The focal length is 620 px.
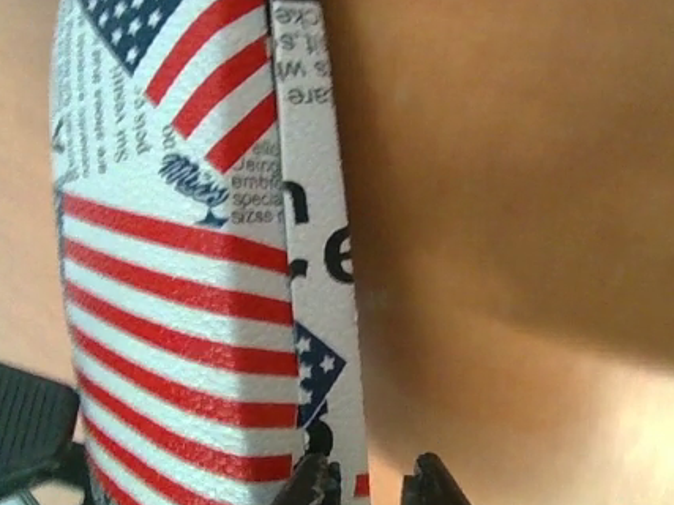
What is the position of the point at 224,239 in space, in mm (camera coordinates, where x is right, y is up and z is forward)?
(-16, 2, 92)

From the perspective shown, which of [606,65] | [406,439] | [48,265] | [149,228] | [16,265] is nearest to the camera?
[606,65]

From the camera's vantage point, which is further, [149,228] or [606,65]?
[149,228]

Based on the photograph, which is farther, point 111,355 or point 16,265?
point 16,265

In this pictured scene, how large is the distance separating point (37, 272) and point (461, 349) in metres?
0.26

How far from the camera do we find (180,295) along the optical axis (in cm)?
9.7

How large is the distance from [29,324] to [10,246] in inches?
2.39

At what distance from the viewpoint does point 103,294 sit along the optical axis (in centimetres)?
11.2

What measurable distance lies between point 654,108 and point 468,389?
0.209 feet

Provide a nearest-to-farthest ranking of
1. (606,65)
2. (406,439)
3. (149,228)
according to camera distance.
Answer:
(606,65) → (149,228) → (406,439)

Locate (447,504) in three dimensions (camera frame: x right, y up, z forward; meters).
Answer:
(0.013, -0.030, 0.073)

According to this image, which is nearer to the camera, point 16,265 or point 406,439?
point 406,439

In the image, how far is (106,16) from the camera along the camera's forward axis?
4.23 inches

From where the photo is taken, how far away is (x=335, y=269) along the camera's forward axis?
0.10 m

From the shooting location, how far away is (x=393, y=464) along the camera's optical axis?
14.6 centimetres

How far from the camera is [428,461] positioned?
86mm

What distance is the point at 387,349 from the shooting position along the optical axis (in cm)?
13.2

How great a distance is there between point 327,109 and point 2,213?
0.910 feet

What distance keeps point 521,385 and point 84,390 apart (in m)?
0.08

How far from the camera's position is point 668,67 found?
2.88 inches

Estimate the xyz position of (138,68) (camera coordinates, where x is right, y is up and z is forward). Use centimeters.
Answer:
(-3.2, 3.0, 10.1)

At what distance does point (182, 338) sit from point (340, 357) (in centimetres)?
2.5

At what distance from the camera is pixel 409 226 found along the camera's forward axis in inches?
4.49
